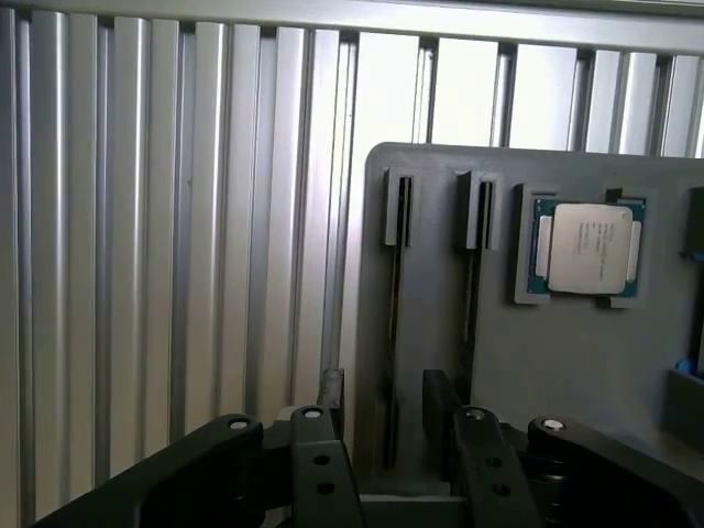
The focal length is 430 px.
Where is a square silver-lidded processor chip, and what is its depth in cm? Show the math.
Pixel: (590, 244)
Edge pixels: (586, 292), (593, 204)
Size in the image = √((593 − 586)² + (292 − 204)²) = 88 px
True size ≈ 4.2 cm
Distance from the camera = focal length × true size / size in the image = 430 × 4.2 / 88 = 20.5 cm
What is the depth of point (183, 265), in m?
0.224
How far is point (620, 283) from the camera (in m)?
0.205
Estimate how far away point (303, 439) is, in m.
0.093
